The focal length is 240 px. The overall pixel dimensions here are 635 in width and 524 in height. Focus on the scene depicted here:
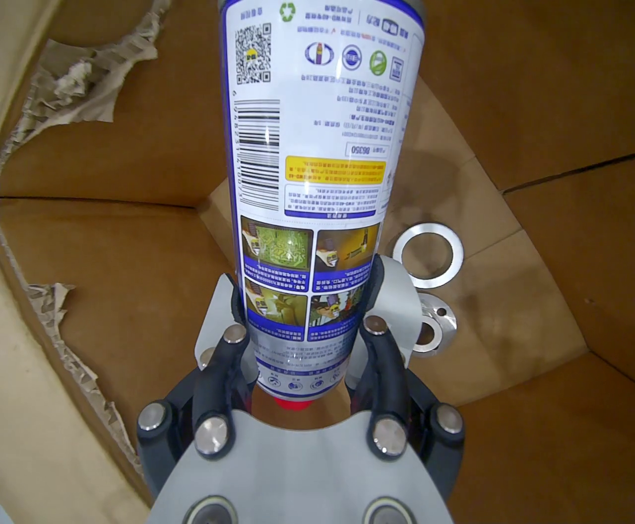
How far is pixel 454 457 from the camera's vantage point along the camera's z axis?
65 mm

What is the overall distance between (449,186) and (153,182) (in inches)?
8.77

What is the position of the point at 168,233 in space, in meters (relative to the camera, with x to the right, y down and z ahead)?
(-0.128, -0.019, 0.205)

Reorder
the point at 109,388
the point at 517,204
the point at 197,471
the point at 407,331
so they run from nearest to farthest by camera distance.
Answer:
1. the point at 197,471
2. the point at 407,331
3. the point at 109,388
4. the point at 517,204

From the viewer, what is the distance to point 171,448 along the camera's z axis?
0.06 m

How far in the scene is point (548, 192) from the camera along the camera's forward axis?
0.12 metres

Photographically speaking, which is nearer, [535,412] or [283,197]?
[283,197]

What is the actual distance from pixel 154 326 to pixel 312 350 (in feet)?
0.41

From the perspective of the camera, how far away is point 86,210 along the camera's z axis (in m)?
0.15

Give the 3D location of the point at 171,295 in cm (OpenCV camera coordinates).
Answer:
(-10.9, 3.0, 17.8)

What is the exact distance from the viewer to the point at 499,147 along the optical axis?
5.47 inches

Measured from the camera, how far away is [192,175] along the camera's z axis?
19.1 centimetres

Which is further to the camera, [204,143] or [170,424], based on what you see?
[204,143]

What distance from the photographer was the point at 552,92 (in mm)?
83

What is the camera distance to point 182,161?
0.17 meters

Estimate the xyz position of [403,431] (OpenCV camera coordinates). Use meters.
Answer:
(0.022, 0.045, 0.061)

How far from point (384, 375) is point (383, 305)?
2.4 cm

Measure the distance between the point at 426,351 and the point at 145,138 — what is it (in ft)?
0.80

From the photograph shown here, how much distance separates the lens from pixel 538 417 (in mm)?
159

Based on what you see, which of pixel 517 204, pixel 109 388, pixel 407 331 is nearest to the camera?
pixel 407 331

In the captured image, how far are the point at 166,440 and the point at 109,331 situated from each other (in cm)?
10.5

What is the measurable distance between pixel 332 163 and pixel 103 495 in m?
0.18

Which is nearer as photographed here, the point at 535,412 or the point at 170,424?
the point at 170,424
